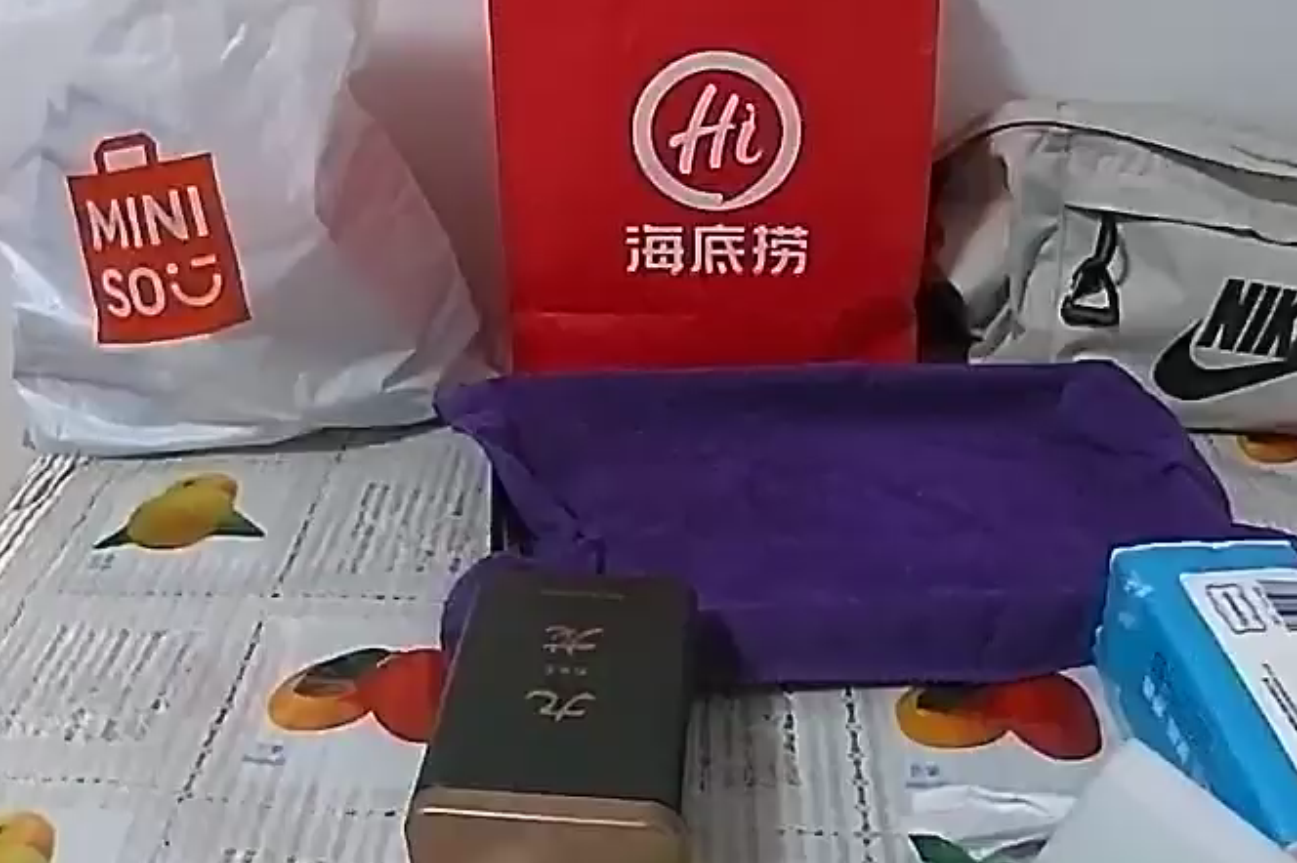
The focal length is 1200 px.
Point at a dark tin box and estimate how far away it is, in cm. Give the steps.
Pixel: (567, 760)
Edges: (427, 745), (685, 774)
Span in pixels = √((685 − 427)² + (774 − 745)²) = 260 px
Actual span ≈ 7.7 cm
Depth = focal length × actual span / span in pixels = 1200 × 7.7 / 260 = 35.5 cm
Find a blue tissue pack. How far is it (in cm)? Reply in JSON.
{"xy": [1280, 711], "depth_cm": 37.1}
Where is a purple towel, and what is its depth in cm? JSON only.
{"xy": [840, 506], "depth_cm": 57.2}
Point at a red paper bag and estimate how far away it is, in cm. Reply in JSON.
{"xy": [713, 135], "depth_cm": 58.2}
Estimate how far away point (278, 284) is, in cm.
53.7
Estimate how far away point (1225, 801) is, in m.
0.367
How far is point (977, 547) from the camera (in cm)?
54.5
